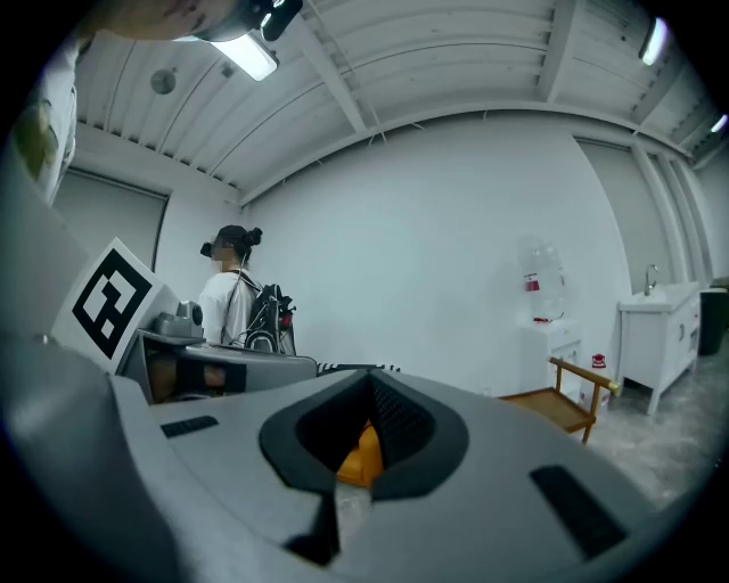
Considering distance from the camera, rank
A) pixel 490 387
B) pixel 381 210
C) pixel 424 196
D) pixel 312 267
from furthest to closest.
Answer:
1. pixel 312 267
2. pixel 381 210
3. pixel 424 196
4. pixel 490 387

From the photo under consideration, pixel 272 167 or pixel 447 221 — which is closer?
pixel 447 221

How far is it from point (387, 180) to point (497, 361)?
167.3 centimetres

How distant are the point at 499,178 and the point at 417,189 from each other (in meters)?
0.670

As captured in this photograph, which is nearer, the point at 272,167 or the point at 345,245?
the point at 345,245

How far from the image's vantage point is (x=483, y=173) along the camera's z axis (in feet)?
3.447

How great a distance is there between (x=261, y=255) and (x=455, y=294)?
86.00 inches

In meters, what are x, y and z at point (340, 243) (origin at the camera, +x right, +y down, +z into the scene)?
(-0.257, -0.406, 1.511)

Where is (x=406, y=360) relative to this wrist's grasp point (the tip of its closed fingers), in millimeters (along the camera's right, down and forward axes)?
(290, 493, 1107)

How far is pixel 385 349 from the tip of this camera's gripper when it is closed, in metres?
1.255

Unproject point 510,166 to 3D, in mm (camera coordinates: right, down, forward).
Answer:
(1139, -969, 958)

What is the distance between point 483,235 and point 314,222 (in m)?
1.517

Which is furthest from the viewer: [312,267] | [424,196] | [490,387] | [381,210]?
[312,267]

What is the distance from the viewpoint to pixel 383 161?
4.607 ft

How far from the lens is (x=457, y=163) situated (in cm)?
113.5

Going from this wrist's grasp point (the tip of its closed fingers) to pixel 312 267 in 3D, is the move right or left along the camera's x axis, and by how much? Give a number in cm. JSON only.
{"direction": "left", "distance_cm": 53.4}

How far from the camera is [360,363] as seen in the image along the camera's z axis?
1336 mm

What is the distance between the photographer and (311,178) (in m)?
1.753

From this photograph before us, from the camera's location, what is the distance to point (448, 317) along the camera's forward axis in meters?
1.123

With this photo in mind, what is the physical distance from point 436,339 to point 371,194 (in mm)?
1324

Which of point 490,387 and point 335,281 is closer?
point 490,387

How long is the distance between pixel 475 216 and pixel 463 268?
1.308ft

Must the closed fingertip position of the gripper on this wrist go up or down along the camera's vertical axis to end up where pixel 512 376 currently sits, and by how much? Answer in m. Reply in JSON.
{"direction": "down", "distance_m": 0.558}

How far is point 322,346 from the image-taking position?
4.881ft

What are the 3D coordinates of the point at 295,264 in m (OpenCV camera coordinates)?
(-0.762, -0.242, 1.704)

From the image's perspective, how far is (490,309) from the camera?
1.009 metres

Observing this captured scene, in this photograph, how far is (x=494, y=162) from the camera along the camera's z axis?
1011 millimetres
